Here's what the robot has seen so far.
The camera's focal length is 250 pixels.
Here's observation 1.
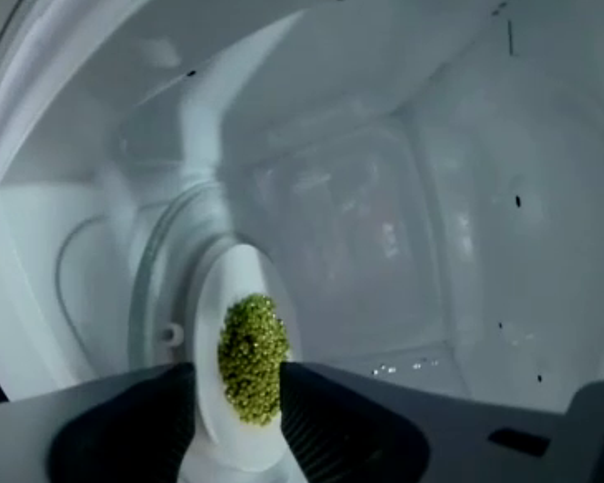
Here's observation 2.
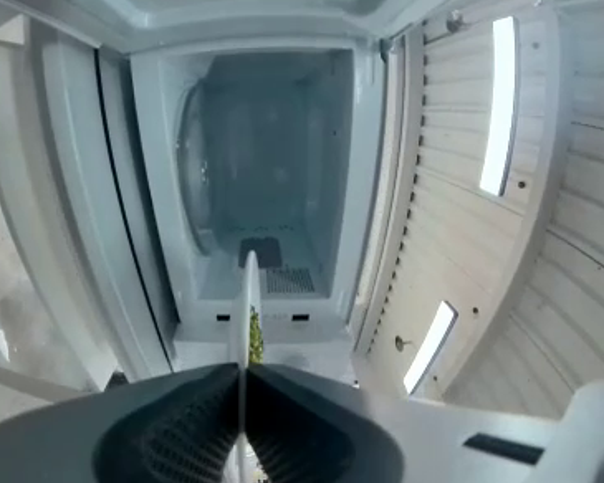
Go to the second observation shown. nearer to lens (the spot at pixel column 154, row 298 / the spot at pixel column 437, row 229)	the spot at pixel column 154, row 298
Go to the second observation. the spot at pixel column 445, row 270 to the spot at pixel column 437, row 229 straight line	49.0 centimeters
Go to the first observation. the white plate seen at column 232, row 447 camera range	11.7 centimeters
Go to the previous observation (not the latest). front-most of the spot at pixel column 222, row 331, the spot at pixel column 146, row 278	the spot at pixel column 146, row 278
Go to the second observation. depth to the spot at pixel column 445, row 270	273.7 centimeters
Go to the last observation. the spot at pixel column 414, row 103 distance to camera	295.5 centimeters
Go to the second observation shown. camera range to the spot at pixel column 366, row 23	16.8 centimeters
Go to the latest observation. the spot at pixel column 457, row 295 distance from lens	251.4 centimeters
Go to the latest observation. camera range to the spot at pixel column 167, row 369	30.1 centimeters
